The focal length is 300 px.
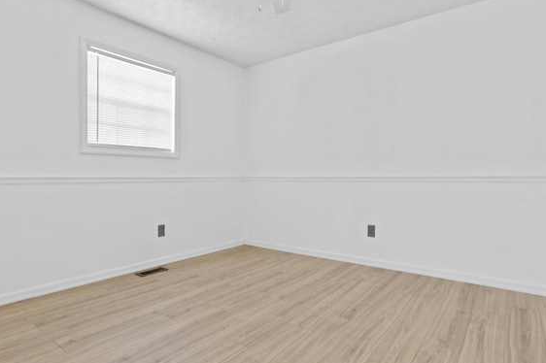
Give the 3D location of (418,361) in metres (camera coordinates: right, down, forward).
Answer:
(0.71, 0.88, 1.47)

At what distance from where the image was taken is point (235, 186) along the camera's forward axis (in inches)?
159

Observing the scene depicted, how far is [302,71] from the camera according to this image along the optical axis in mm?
3605

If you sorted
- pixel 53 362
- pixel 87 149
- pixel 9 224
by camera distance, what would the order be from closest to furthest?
pixel 53 362 < pixel 9 224 < pixel 87 149

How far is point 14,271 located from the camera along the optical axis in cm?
220

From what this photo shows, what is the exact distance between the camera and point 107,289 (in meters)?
2.43

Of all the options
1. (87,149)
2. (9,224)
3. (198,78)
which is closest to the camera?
(9,224)

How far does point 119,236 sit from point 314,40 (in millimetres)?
2800

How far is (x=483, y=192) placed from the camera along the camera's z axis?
253 cm

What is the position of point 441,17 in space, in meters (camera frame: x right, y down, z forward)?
(1.53, -1.49, 2.72)

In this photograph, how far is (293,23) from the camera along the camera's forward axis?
9.55 feet

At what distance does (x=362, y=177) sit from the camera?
317cm

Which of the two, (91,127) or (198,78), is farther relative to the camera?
(198,78)

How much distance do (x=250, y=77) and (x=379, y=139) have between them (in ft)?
6.51

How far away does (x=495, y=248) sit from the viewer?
2.48m

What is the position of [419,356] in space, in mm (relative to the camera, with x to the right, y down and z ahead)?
(732, 877, 1506)

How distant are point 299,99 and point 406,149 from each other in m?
1.39

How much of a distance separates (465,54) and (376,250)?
1973 mm

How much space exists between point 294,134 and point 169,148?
1.46 meters

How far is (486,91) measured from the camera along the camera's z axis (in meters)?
2.52

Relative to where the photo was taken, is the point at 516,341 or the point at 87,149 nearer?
the point at 516,341

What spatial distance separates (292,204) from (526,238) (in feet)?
7.28

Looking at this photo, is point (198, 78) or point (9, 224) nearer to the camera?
point (9, 224)
